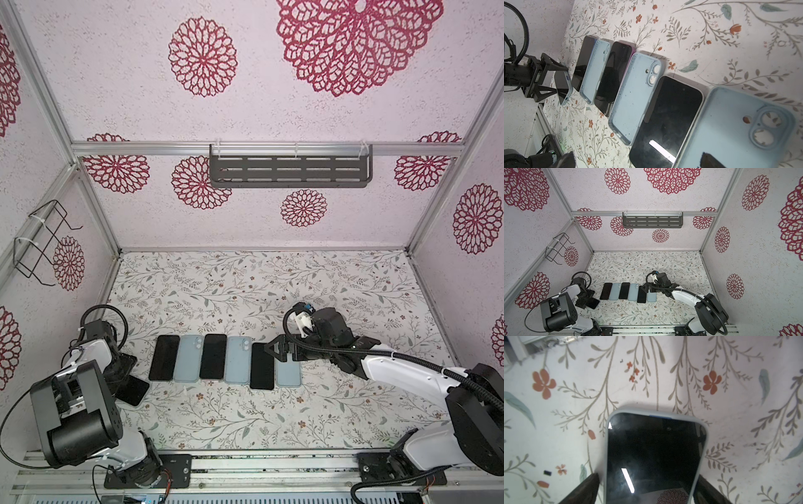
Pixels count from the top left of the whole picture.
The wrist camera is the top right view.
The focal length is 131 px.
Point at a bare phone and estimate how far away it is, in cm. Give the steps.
Pixel: (667, 131)
Edge pixels: (641, 124), (682, 143)
Size in pixels = sqrt((682 - 641)^2 + (143 - 124)^2) = 45 px
True size ≈ 6.8 cm
Distance = focal length * true size / size in pixels = 131 * 6.8 / 45 = 19.8 cm
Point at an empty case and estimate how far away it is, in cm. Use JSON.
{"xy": [732, 141], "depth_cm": 14.4}
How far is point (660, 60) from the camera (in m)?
0.210
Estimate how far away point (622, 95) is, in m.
0.262
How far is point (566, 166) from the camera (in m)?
0.088
